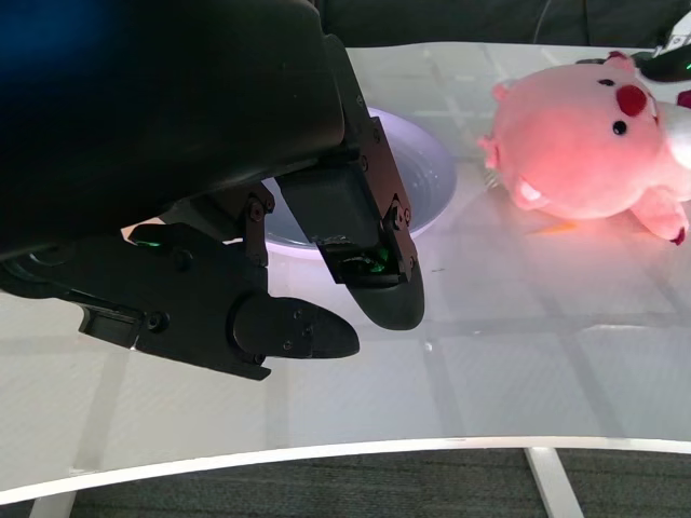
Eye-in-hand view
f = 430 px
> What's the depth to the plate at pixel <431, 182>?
~337 mm
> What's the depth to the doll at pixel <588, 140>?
~272 mm
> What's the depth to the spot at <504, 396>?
~232 mm
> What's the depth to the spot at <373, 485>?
~903 mm
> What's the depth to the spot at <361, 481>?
~905 mm
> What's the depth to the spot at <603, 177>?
~275 mm
